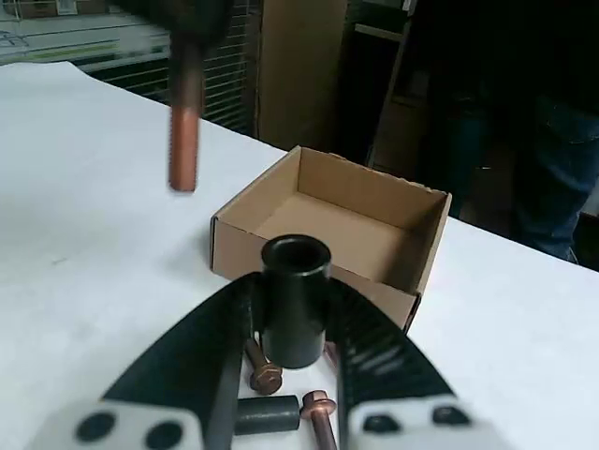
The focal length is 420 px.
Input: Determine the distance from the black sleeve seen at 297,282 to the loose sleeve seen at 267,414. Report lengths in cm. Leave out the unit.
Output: 13.4
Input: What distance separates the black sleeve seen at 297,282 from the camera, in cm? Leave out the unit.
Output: 12.1
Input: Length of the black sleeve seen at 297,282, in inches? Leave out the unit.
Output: 1.7
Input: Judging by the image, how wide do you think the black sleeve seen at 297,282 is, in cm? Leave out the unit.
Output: 1.8
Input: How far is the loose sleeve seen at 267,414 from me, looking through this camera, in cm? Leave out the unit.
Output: 22.4
